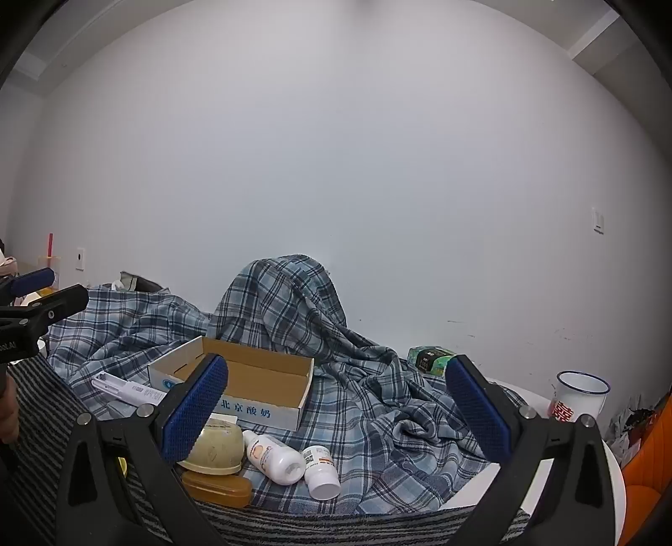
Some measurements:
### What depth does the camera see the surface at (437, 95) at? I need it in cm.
about 60.8 cm

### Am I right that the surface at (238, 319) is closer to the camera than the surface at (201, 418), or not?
no

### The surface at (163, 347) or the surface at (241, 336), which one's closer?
the surface at (163, 347)

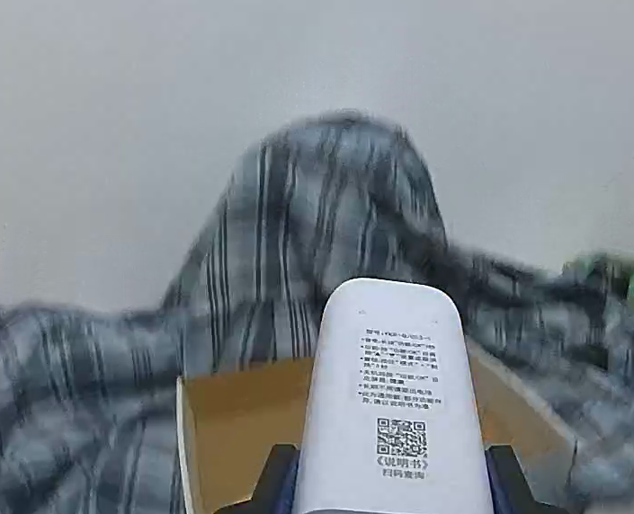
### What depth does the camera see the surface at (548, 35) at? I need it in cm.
about 62.8 cm

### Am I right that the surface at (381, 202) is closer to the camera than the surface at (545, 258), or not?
yes

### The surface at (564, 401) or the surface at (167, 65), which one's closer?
the surface at (564, 401)

